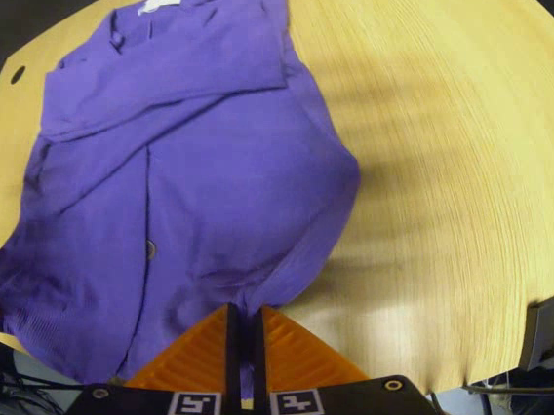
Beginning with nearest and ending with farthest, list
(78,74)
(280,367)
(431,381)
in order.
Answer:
(280,367), (431,381), (78,74)

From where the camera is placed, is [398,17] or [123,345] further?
[398,17]

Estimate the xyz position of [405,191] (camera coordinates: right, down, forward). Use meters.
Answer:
(0.104, -0.012, 0.240)

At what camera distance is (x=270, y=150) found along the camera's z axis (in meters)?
0.263

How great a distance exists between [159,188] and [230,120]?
0.097 m

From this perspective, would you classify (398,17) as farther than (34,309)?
Yes

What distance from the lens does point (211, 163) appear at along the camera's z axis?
269mm

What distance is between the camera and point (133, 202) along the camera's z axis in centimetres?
27.2

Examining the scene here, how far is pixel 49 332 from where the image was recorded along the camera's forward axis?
234 mm

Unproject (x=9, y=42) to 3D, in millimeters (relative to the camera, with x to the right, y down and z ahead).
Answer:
(-649, -451, 456)

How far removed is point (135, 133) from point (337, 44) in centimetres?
23.7

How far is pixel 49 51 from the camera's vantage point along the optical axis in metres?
0.451

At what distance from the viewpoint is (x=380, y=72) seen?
0.268m

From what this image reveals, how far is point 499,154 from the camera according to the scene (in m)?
0.225

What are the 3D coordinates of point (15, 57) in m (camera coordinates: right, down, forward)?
(-0.667, -0.427, 0.510)

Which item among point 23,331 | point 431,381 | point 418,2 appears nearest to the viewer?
point 431,381

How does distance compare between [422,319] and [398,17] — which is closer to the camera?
[422,319]

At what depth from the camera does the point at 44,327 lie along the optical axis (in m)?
0.235

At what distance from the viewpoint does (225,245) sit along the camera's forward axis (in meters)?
0.250

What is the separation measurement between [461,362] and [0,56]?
1094mm

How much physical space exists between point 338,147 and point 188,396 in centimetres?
22.8

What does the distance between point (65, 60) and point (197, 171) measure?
388 mm

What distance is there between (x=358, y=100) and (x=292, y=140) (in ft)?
0.255
